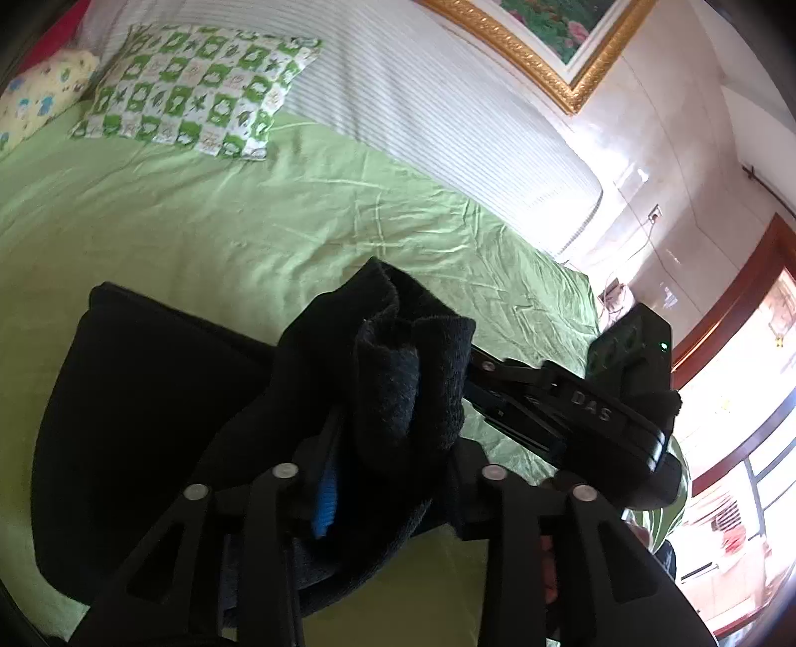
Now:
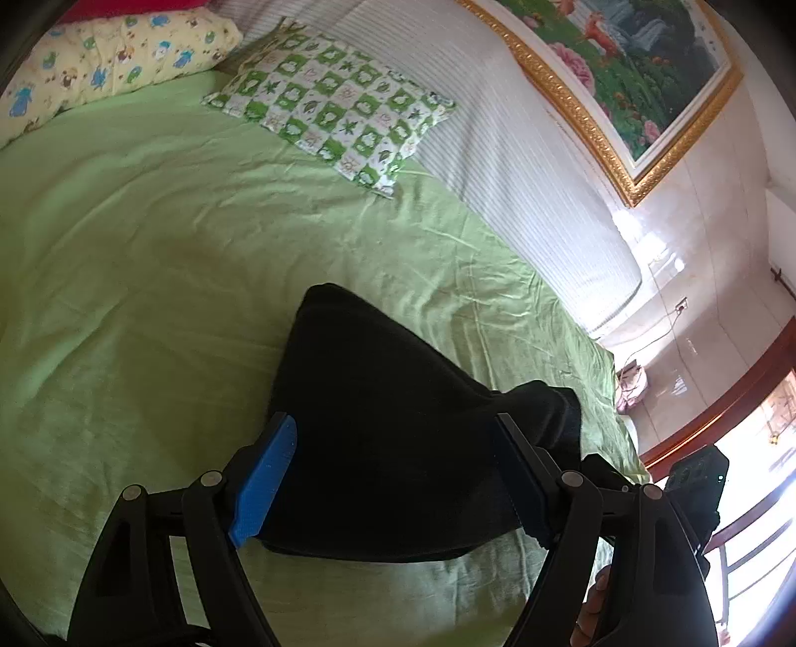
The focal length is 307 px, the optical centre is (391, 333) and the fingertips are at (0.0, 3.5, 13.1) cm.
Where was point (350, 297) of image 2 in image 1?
[122, 295]
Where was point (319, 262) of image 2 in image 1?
[148, 255]
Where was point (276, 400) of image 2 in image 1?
[40, 438]
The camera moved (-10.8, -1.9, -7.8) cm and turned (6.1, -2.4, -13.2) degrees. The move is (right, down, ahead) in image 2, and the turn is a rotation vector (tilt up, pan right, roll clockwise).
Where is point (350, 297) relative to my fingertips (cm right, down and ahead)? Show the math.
Match in image 1: (122, 295)
Lens distortion: too large to triangulate
Depth ≈ 19.1 cm
Right of the camera = (x − centre x) × depth / focal length = (350 − 391) × 19.1 / 307 = -2.6 cm
Down from the camera = (y − centre y) × depth / focal length = (297 − 333) × 19.1 / 307 = -2.2 cm
Offset = (right, down, depth) − fingertips = (-2.6, -2.2, 19.1) − (0.0, 3.5, 13.1) = (-2.6, -5.7, 6.0) cm
Between the fingers? no
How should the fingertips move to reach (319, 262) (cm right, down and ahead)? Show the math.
Match in image 1: (148, 255)
Lens distortion: too large to triangulate
Depth ≈ 28.6 cm
Right of the camera ≈ -7.0 cm
Down from the camera ≈ -6.9 cm
Offset = (right, down, depth) − fingertips = (-7.0, -6.9, 28.6) − (0.0, 3.5, 13.1) = (-7.0, -10.4, 15.5) cm
Between the fingers? no
